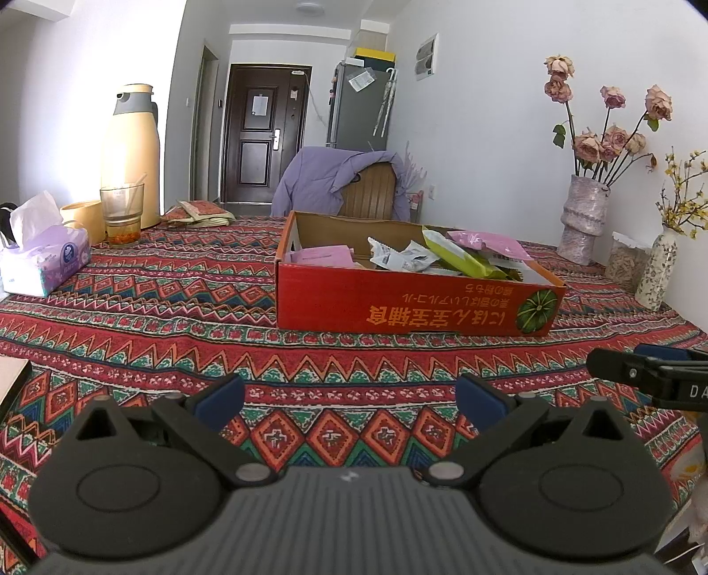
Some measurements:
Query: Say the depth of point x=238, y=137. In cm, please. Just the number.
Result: 418.8
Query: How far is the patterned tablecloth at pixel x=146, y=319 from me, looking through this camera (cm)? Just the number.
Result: 29.4
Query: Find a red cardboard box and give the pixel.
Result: x=412, y=305
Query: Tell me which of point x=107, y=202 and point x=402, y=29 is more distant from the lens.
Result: point x=402, y=29
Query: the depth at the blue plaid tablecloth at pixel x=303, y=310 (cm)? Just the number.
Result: Not in the image.
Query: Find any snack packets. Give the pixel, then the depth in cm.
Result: x=446, y=255, 38.1 cm
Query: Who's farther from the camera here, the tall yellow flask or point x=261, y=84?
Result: point x=261, y=84
